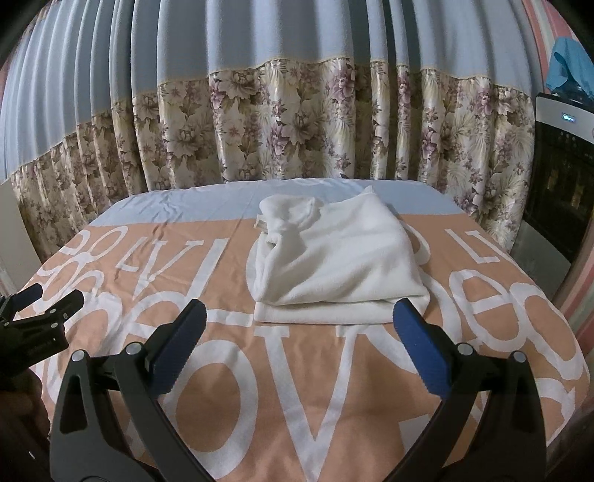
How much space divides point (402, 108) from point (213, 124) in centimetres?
67.9

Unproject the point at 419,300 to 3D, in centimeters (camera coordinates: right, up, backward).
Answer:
(12.7, -6.6, -20.8)

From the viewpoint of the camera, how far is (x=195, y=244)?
372mm

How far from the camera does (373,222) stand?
30.4 centimetres

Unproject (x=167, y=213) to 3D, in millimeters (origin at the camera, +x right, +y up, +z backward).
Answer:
(-321, 59, -503)

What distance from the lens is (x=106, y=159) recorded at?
0.76 m

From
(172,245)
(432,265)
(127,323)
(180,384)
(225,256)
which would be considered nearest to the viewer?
(180,384)

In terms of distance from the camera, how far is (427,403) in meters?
0.13

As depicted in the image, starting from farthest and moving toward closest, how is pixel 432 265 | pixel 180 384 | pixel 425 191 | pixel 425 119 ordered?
pixel 425 119 > pixel 425 191 > pixel 432 265 > pixel 180 384

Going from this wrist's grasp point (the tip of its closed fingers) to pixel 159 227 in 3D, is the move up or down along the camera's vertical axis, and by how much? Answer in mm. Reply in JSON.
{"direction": "up", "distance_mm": 58}

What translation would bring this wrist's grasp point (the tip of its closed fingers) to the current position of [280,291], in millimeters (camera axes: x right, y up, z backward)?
(-17, -15, -85)

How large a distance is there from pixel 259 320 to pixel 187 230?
284mm

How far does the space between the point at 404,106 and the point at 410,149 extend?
164 millimetres

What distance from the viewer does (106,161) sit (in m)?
0.77

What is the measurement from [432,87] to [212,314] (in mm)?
880

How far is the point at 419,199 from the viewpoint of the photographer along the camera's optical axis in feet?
1.65

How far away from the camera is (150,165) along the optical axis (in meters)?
0.80

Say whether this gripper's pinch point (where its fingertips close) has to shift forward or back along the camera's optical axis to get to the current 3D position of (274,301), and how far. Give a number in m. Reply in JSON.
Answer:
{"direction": "forward", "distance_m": 0.085}

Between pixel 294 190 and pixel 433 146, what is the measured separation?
0.53 m

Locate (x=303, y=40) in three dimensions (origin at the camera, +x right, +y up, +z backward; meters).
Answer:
(0.022, 0.685, -0.577)

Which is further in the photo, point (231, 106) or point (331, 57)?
point (231, 106)

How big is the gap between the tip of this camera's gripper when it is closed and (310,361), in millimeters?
94

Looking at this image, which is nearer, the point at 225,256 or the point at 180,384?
the point at 180,384

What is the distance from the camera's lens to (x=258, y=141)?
842mm

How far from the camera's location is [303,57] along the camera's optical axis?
618 millimetres

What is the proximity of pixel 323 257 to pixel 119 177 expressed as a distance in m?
1.13

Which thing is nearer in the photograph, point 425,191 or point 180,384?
point 180,384
